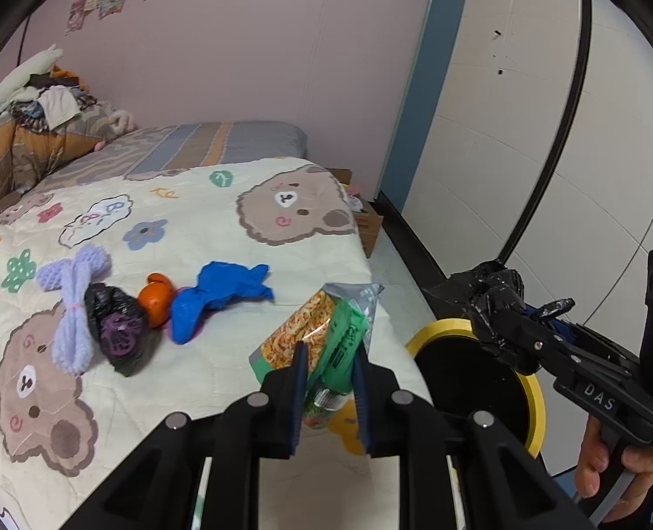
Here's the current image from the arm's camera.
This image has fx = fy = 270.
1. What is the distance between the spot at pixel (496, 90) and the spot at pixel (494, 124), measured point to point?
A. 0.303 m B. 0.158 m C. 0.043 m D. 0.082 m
B
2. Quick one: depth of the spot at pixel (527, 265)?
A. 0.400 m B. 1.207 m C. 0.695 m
C
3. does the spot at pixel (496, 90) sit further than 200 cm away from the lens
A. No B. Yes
A
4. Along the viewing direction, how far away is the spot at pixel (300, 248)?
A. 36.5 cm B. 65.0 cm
A
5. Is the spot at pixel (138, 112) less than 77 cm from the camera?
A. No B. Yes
A
